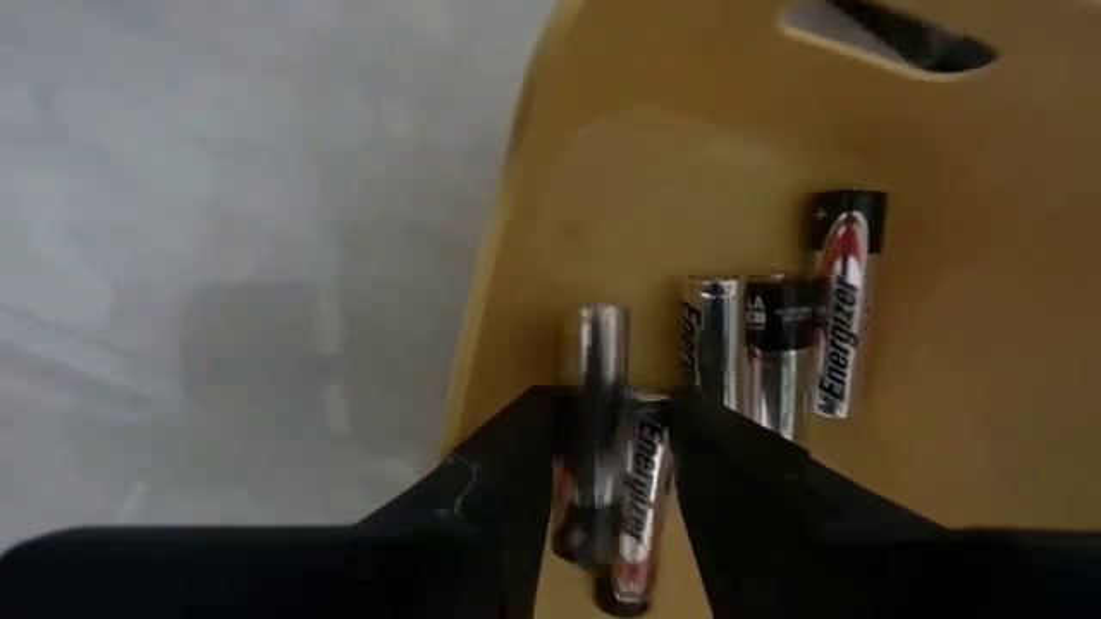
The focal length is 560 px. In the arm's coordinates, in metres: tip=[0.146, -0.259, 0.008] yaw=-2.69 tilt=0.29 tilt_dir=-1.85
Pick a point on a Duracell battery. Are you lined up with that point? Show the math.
Duracell battery: at (594, 337)
Where the gripper would land: (608, 408)
Offset right in the image: about -0.006 m
Offset up in the image: about 0.016 m
Image right, in the arm's axes = (cos(yaw), sin(yaw)) = (cos(-2.69), sin(-2.69)) = (-0.900, -0.436)
Image up, in the arm's axes = (-sin(yaw), cos(yaw)) = (0.436, -0.900)
Move = offset right * image right + offset up * image up = -0.006 * (-0.900, -0.436) + 0.016 * (0.436, -0.900) = (0.012, -0.012) m
Goal = tip + move = (0.146, -0.259) + (0.012, -0.012) = (0.158, -0.271) m
Length of the move = sqrt(0.012^2 + (-0.012)^2) = 0.017 m
Lined up (within 0.02 m)? 0.017 < 0.02, so yes
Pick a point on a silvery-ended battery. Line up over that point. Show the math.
Silvery-ended battery: at (847, 212)
Where the gripper would land: (608, 408)
Offset right in the image: about 0.051 m
Offset up in the image: about 0.039 m
Image right, in the arm's axes = (cos(yaw), sin(yaw)) = (cos(-2.69), sin(-2.69)) = (-0.900, -0.436)
Image up, in the arm's axes = (-sin(yaw), cos(yaw)) = (0.436, -0.900)
Move = offset right * image right + offset up * image up = 0.051 * (-0.900, -0.436) + 0.039 * (0.436, -0.900) = (-0.029, -0.057) m
Goal = tip + move = (0.146, -0.259) + (-0.029, -0.057) = (0.117, -0.316) m
Length of the move = sqrt((-0.029)^2 + (-0.057)^2) = 0.064 m
Lined up already (within 0.02 m)? 0.064 >= 0.02, so no
